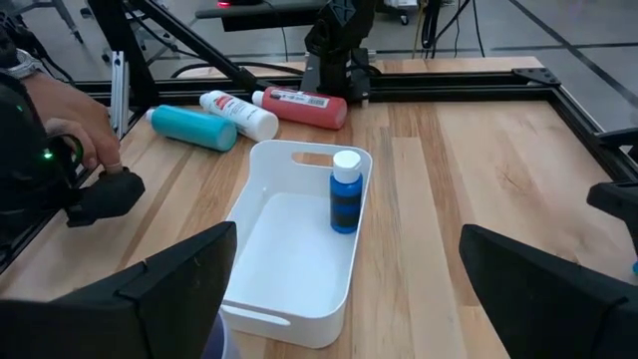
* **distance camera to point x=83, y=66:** 289.8 cm.
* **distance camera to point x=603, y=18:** 302.5 cm.
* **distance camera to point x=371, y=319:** 30.0 cm.
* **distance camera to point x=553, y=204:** 38.3 cm.
